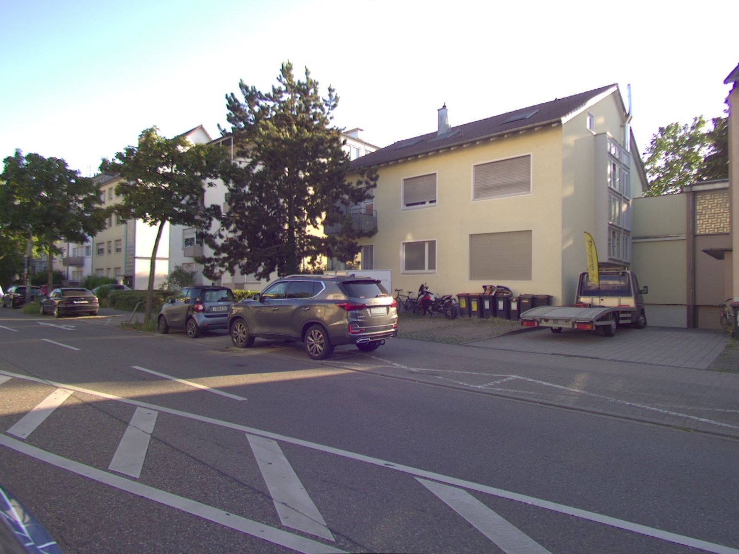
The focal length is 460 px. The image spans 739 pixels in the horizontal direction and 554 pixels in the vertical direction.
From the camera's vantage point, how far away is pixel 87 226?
25269 mm

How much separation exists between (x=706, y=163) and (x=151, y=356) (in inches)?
1900

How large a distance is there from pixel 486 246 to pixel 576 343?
805cm

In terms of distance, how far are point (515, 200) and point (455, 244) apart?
3.32 m

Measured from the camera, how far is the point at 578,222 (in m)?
19.1

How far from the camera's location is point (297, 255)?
20.0 meters

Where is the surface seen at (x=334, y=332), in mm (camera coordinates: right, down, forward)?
(-713, 1111, 9543)

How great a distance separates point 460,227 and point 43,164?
858 inches

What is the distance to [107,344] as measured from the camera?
1218 cm

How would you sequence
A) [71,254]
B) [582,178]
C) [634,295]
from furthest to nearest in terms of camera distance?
1. [71,254]
2. [582,178]
3. [634,295]

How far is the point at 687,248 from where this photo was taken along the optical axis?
23.9 meters

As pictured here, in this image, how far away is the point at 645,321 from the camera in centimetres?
1708

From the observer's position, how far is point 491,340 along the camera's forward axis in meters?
13.2

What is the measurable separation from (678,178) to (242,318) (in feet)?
175

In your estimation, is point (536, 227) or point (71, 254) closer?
point (536, 227)

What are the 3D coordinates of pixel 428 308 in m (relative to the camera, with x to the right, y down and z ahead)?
(2.54, 1.32, 19.78)

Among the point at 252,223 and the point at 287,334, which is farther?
the point at 252,223

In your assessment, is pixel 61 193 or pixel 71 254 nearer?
pixel 61 193

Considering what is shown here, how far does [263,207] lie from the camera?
22.2 metres

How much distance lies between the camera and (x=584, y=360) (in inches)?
380

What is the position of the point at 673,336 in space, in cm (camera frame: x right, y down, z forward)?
(919, 175, 1383)

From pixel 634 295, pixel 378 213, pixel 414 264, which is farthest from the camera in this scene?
pixel 378 213

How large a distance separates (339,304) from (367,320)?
26.3 inches
